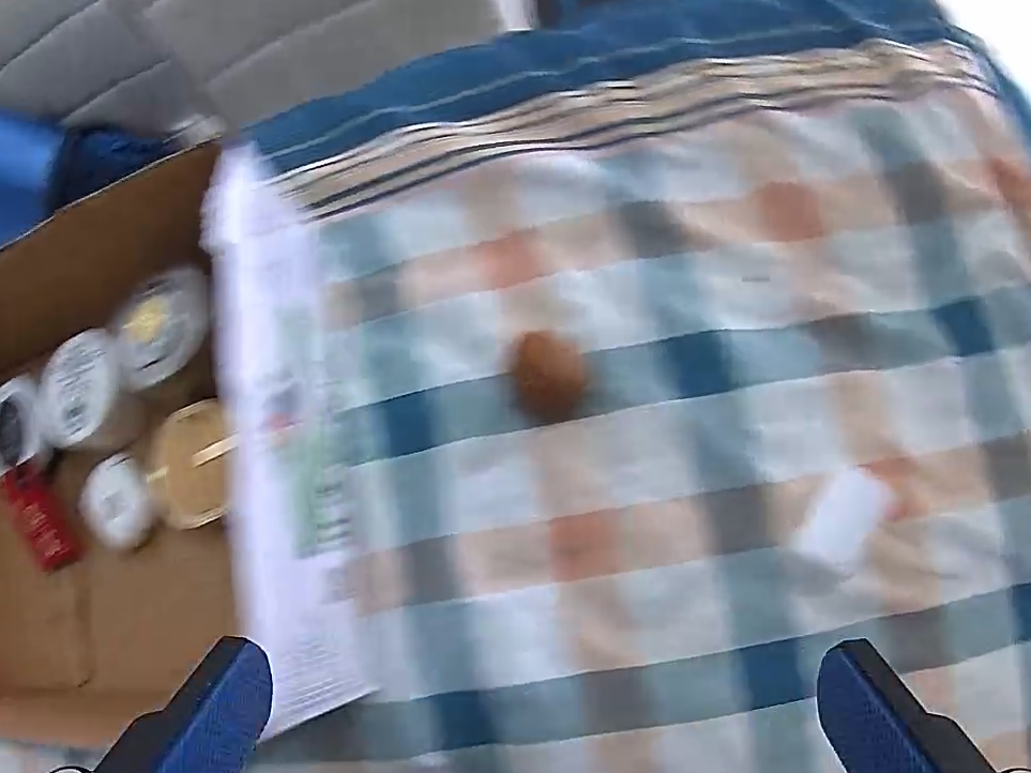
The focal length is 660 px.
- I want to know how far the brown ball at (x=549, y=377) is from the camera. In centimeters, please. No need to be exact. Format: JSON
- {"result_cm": 29}
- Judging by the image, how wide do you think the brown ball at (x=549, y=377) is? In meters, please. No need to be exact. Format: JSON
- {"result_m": 0.03}
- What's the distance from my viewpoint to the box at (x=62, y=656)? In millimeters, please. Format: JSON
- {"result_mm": 318}
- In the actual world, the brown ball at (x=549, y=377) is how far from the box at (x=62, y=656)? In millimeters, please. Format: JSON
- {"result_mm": 346}
